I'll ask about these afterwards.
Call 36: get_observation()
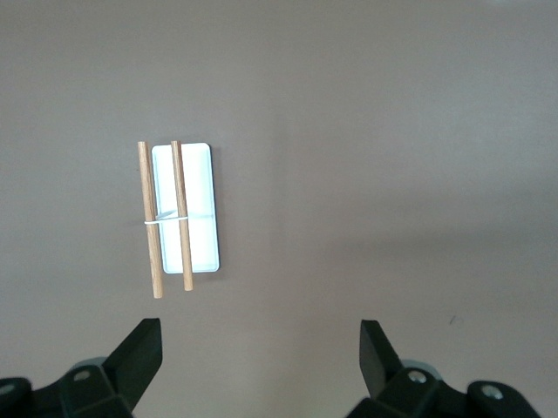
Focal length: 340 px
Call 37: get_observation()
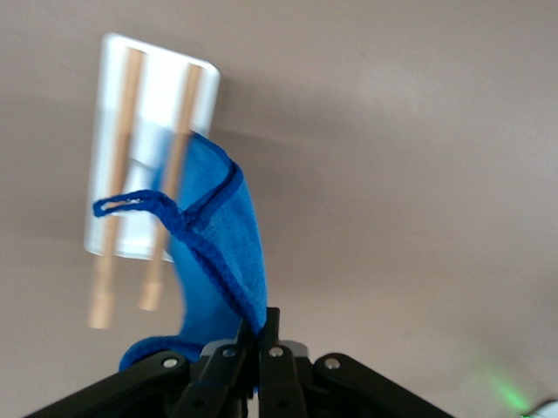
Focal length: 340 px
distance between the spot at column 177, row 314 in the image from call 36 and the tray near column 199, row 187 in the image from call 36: 255 millimetres.
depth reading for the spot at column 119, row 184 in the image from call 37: 263 millimetres.
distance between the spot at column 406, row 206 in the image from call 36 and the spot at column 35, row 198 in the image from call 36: 701 millimetres.
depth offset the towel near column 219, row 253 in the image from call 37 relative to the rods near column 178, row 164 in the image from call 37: -152 millimetres.
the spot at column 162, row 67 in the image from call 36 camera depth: 604 millimetres.
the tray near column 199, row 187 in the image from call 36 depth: 621 millimetres.
